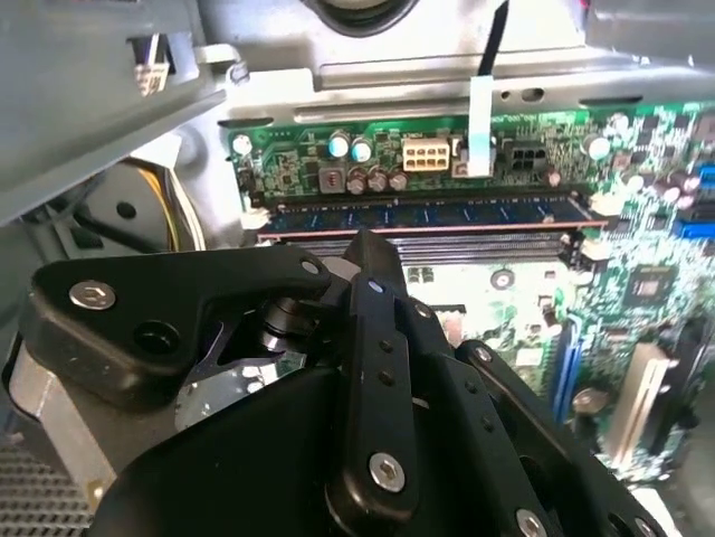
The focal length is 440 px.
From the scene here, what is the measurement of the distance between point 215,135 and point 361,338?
15.0 cm

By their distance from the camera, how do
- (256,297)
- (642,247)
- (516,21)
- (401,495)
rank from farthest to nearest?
(642,247)
(516,21)
(256,297)
(401,495)

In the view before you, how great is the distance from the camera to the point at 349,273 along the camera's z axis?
5.04 inches

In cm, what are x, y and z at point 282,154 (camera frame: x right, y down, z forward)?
(-3.3, -5.0, 19.5)

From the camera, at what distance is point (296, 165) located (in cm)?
19.7

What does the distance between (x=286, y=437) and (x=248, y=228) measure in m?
0.137

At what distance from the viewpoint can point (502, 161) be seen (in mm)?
187

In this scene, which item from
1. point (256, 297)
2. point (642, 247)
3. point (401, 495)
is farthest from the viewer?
point (642, 247)

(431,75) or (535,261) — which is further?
(535,261)

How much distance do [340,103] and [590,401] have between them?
0.214 meters

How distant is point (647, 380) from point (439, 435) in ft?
0.677

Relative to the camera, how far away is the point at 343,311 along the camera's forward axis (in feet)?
0.359

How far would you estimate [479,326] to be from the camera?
0.236 m

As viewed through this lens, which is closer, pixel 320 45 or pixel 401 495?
pixel 401 495

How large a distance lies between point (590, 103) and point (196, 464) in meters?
0.200

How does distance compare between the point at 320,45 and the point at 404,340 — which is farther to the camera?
the point at 320,45

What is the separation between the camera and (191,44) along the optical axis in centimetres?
16.7

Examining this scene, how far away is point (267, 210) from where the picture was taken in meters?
0.195

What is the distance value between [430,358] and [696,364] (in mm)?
223

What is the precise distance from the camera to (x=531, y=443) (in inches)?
3.77

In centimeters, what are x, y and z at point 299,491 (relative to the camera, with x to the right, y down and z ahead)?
(-0.8, 3.1, 6.1)

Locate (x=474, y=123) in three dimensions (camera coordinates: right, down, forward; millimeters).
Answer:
(45, -55, 168)

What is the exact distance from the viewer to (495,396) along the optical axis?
105 millimetres
